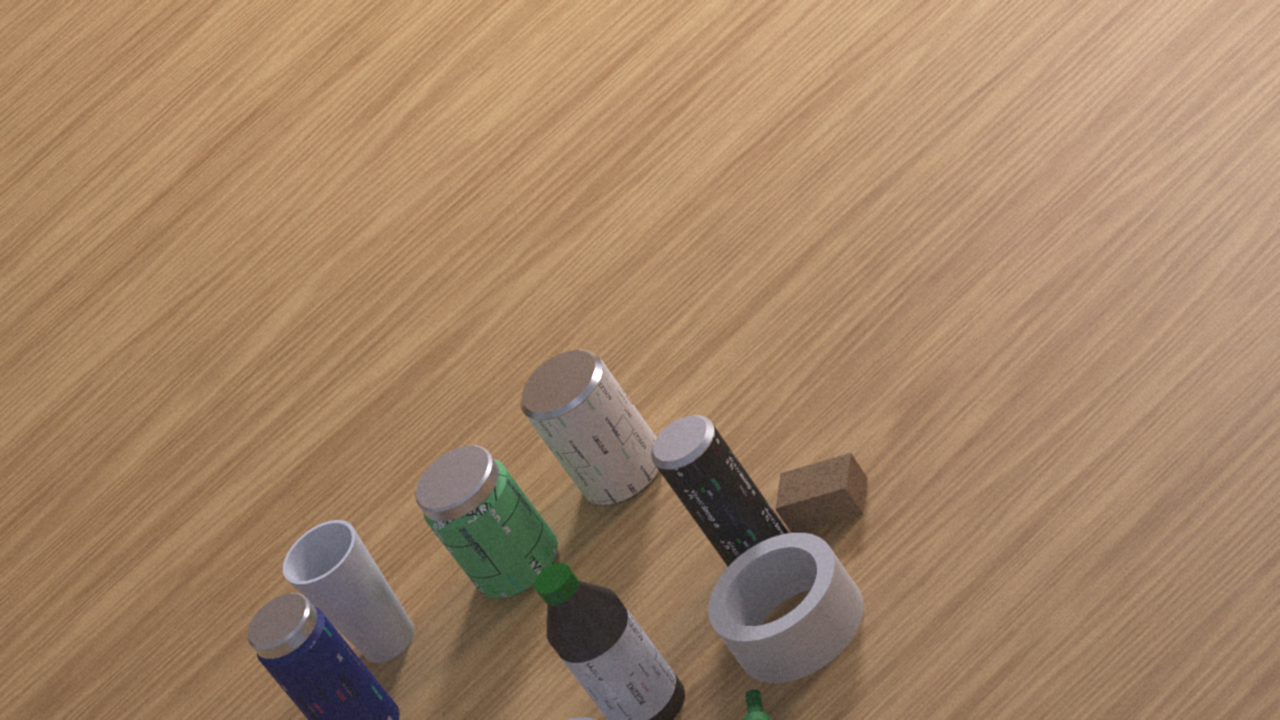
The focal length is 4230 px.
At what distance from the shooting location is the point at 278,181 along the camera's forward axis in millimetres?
3951

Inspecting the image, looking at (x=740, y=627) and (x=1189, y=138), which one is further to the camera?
(x=1189, y=138)

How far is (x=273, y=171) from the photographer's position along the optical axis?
13.019 feet

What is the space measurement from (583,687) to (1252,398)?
0.53m

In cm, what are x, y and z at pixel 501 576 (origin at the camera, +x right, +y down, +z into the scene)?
(-10.8, 16.9, 330.8)

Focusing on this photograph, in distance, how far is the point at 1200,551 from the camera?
9.767 feet

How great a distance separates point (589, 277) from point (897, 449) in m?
0.46

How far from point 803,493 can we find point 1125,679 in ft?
1.19

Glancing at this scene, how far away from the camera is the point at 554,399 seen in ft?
10.80

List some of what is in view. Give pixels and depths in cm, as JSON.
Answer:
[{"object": "box", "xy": [821, 493], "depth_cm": 318.1}]

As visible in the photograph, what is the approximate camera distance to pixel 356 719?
3249 millimetres

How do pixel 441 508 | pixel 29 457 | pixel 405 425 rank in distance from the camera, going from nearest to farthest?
pixel 441 508 < pixel 405 425 < pixel 29 457

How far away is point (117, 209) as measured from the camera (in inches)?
159.92

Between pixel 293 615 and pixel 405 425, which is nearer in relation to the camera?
pixel 293 615

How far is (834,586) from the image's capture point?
10.100ft

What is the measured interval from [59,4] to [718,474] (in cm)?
152.0

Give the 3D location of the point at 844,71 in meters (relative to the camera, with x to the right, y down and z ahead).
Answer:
(0.175, -0.247, 3.617)

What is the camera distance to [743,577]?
313.7 cm
